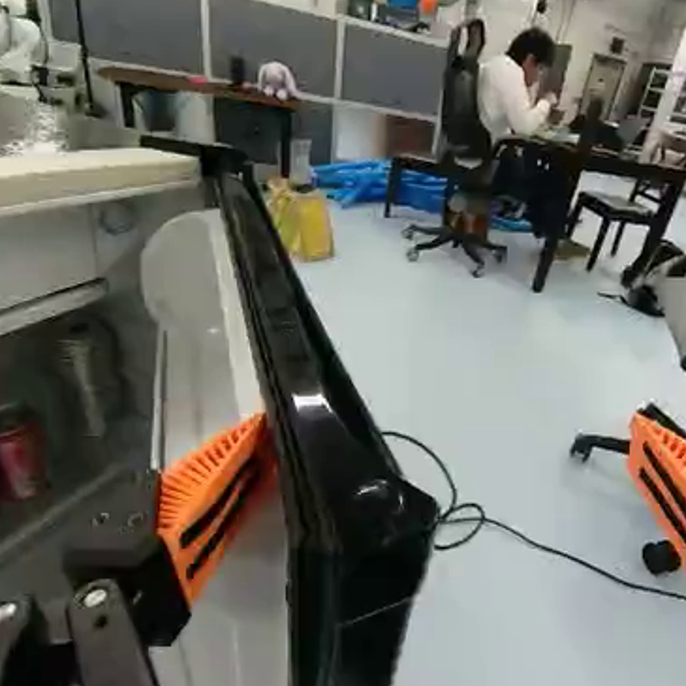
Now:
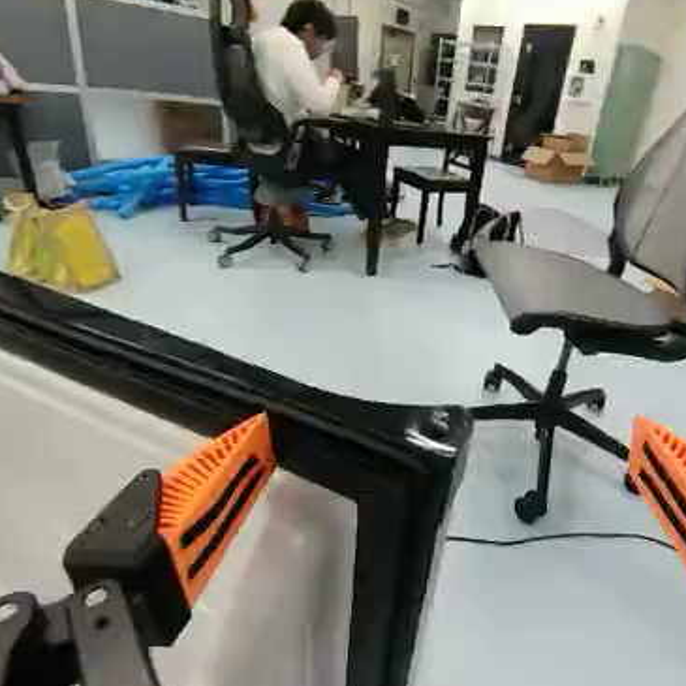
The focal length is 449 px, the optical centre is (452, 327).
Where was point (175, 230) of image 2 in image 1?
[379, 223]
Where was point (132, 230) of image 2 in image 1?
[349, 218]
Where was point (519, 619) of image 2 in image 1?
[625, 661]
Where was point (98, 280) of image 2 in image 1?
[319, 255]
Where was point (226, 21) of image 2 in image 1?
[461, 51]
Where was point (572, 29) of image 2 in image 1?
out of view
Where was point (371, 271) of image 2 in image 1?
[537, 288]
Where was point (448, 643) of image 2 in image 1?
[548, 652]
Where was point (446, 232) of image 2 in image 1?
[619, 262]
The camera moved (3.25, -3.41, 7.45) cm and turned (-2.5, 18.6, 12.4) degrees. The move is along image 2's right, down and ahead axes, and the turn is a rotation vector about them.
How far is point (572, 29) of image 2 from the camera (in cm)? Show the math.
Match in image 1: out of view, so can't triangulate
Depth by eye: about 594.5 cm
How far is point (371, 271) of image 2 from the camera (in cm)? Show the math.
Match in image 1: (537, 288)
Lens distortion: small
Without the rotation = (537, 288) rotated by (2.5, -18.6, -12.4) degrees = (378, 267)
Shift in x = 378 - 371 = 7 px, too small to triangulate
Depth by eye: about 244.8 cm
